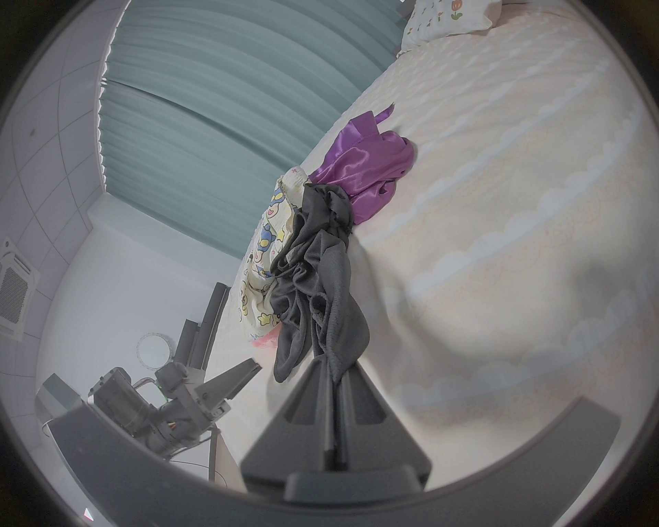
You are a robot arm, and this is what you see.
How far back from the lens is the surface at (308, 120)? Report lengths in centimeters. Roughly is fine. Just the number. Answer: 112
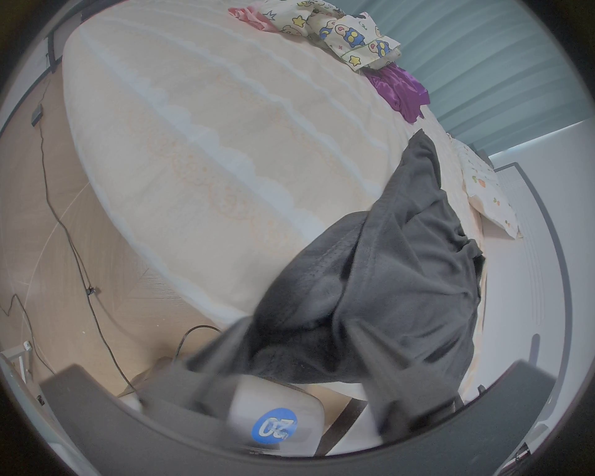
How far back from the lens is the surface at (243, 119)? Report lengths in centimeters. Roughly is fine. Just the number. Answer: 9
